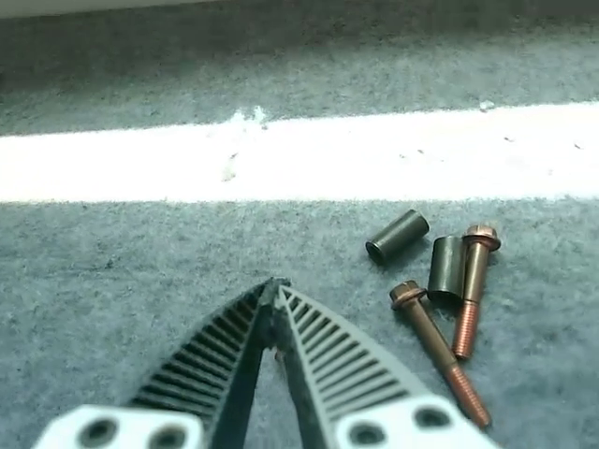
Q: I'd like to know which is nearer the camera: the point at 461,307 or the point at 209,165.
A: the point at 461,307
Q: I'd like to know which is nearer the camera: the point at 522,359 or the point at 216,370.
A: the point at 216,370
Q: I'd like to know which is nearer the camera: the point at 552,152 or the point at 474,305.
A: the point at 474,305
Q: Report the depth value at the point at 444,436. Measure in millimetres. No need to be exact. Spell it out.
A: sixty-eight millimetres
